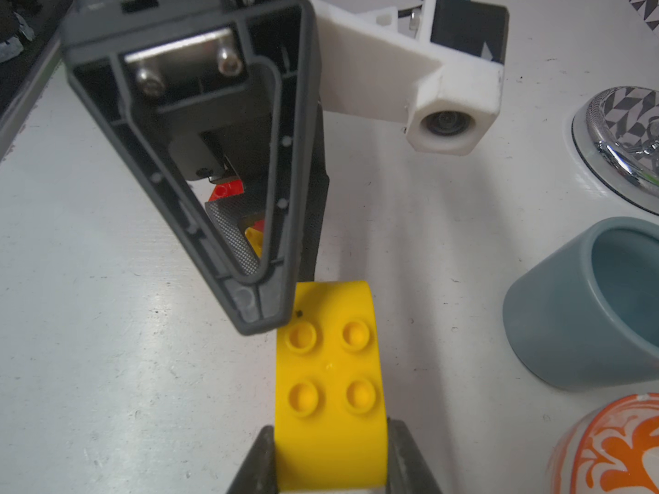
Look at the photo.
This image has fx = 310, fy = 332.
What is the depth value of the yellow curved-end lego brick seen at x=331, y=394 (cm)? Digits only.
8.6

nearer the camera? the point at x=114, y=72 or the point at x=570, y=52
point at x=114, y=72

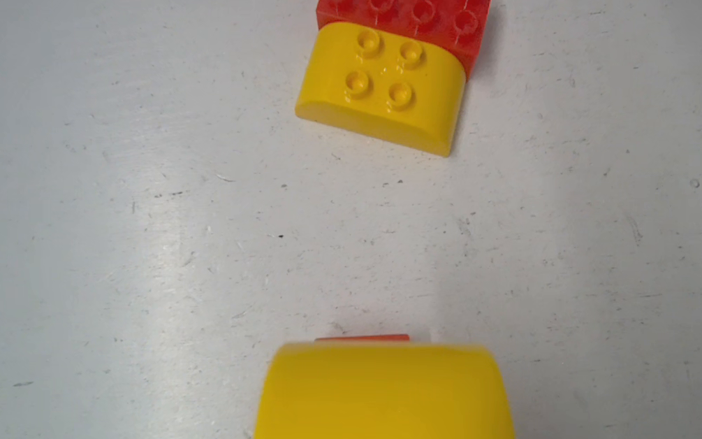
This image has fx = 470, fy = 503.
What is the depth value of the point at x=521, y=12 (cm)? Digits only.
20.3

